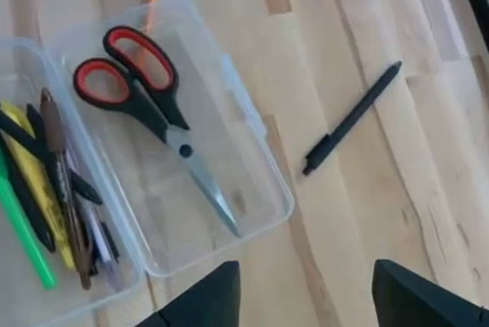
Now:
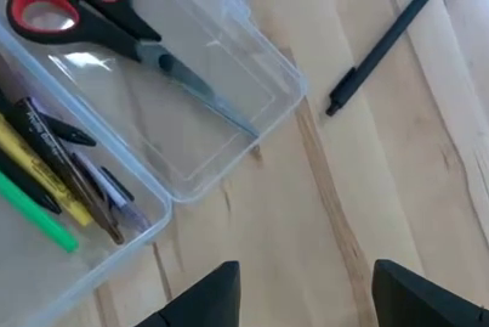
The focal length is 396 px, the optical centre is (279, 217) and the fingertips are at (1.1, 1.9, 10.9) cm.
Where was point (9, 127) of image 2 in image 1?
[39, 170]
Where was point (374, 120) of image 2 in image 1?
[344, 179]
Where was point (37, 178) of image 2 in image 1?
[46, 217]
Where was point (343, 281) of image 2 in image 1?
[311, 319]
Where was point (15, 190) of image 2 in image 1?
[25, 224]
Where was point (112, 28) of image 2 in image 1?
[153, 109]
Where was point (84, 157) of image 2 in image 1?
[90, 211]
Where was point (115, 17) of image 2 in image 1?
[158, 101]
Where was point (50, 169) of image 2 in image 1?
[60, 213]
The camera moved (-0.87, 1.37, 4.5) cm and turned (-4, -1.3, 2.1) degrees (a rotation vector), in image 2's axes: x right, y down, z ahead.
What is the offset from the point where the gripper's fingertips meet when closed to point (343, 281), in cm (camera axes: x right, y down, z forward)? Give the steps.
Same point in image 1: (311, 319)
Lens distortion: small
With the camera's turn undone = (311, 319) rotated by (4, 1.3, -2.1) degrees = (323, 289)
Parallax in x = 323 - 343 = -20 px
Pixels from centre = 323 - 279 = 44 px
Depth = (focal length × move right - pixels from centre × move ahead) / parallax = (396 × (-0.87) - 44 × 4.5) / (-20) = (-344.52 - 198) / (-20) = -542.52 / (-20) = 27.1 cm
Right of the camera = (x - centre x) × depth / focal length = (343 - 279) × 27.1 / 396 = 4.4 cm
Down from the camera = (y - centre y) × depth / focal length = (281 - 217) × 27.1 / 396 = 4.4 cm
Offset = (right, down, depth) - fingertips = (4.4, 4.4, 27.1) - (1.1, 1.9, 10.9) = (3.3, 2.5, 16.2) cm
Between the fingers? no
